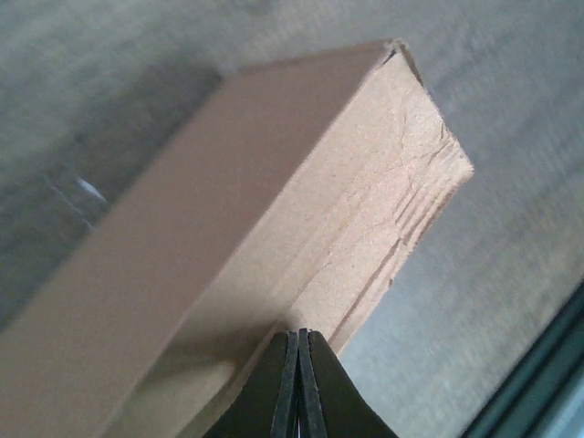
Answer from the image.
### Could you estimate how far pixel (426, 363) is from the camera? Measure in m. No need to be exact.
0.23 m

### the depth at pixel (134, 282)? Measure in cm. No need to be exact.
9 cm

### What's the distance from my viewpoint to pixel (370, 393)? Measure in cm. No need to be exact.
21 cm

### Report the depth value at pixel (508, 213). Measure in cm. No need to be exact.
25 cm

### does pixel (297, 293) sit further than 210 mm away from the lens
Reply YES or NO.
NO

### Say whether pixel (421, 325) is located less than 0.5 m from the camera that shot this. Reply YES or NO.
YES

